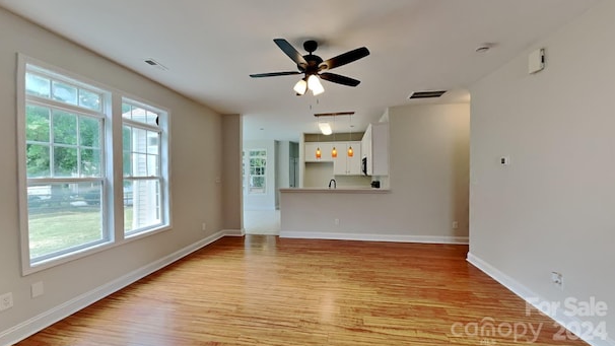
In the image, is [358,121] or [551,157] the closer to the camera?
[551,157]

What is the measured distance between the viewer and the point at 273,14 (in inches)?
81.7

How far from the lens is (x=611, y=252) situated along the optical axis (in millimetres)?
1873

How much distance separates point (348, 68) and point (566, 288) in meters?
2.96

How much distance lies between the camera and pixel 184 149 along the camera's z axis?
4334 mm

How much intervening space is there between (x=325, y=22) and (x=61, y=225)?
3.07 m

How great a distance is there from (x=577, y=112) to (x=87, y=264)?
4.65 metres

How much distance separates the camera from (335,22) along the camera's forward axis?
220 centimetres

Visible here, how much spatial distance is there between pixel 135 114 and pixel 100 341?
8.66ft

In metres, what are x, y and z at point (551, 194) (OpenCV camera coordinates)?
(2.21, 0.19, 2.40)

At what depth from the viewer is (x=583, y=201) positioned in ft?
6.84

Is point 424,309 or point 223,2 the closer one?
point 223,2

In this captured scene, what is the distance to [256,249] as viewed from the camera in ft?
15.0

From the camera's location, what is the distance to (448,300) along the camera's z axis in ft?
8.81

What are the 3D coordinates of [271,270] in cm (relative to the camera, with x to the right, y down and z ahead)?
(-49, 132, 355)

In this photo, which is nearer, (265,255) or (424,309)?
(424,309)

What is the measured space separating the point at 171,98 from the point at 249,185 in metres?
6.05

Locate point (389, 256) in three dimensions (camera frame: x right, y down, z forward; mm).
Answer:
(1293, 1321, 4166)

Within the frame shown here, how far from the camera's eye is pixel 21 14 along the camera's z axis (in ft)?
6.77

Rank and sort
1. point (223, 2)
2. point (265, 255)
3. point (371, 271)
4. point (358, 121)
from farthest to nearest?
point (358, 121) > point (265, 255) > point (371, 271) > point (223, 2)

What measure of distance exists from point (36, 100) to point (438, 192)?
5549mm

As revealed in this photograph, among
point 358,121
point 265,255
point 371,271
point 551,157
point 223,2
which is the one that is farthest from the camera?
point 358,121

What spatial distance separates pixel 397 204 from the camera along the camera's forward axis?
5.07 meters
